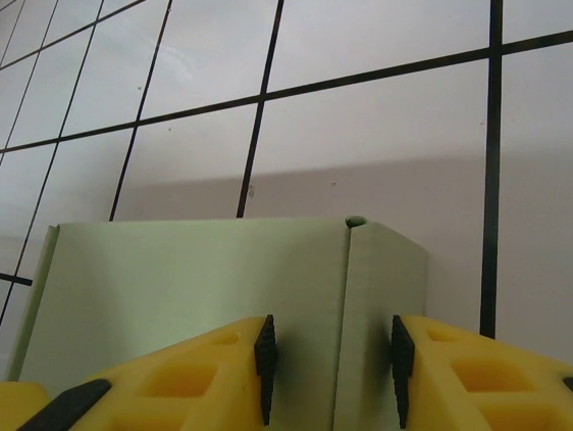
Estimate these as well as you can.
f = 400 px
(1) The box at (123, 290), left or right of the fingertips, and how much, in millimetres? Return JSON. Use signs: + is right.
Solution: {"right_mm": -68}
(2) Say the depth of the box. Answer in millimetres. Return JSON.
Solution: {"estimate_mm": 131}
